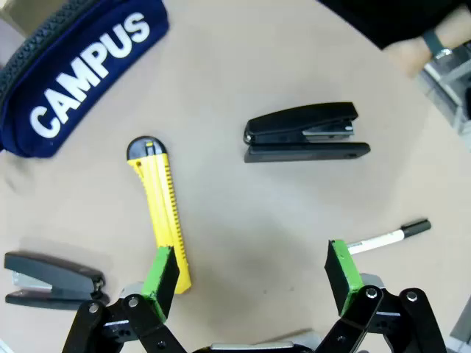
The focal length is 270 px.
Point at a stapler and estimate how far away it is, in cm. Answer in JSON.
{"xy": [295, 134], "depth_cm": 23.7}
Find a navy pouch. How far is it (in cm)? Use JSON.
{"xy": [66, 65], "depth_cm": 19.1}
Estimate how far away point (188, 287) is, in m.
0.229
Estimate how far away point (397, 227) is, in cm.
26.6
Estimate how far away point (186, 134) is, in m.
0.250
